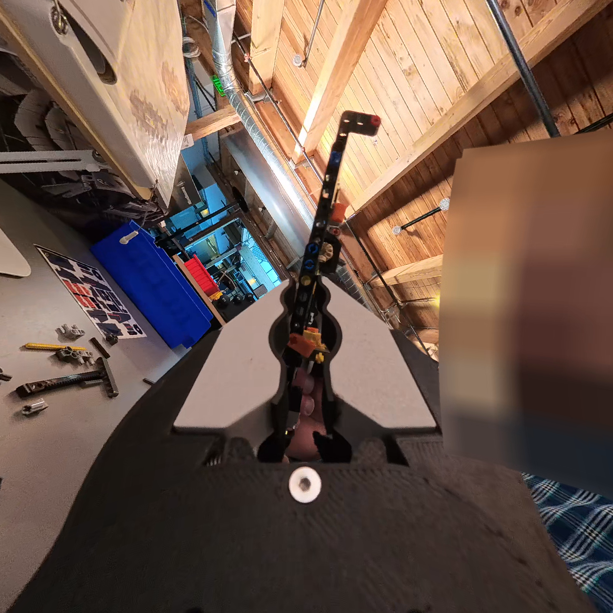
Q: Can you tell me whether the long black Lego beam assembly seen at (326, 195) or the blue bin seen at (152, 285) is closer to the camera? Tell me briefly.
A: The long black Lego beam assembly, I think.
Q: quick q: the red pin seen at (374, 120) under 70 millimetres from the cam? (Y/N)
A: N
Q: Between the sticker sheet seen at (93, 295) and the blue bin seen at (152, 285), how far is it in millimetres? Tell me briefly.
A: approx 152 millimetres
Q: what's the gap in depth from the sticker sheet seen at (93, 295) to the point at (343, 99)
Give it in millimetres. Tell me briefly.
A: Roughly 2842 millimetres.
Q: Give the depth of the point at (268, 310) relative to the camera. Give it in millimetres. Answer in a sentence.
A: I'd say 105 millimetres.
Q: Depth to the point at (329, 222), please. Give it in millimetres. Tell me briefly.
A: Depth: 148 millimetres.
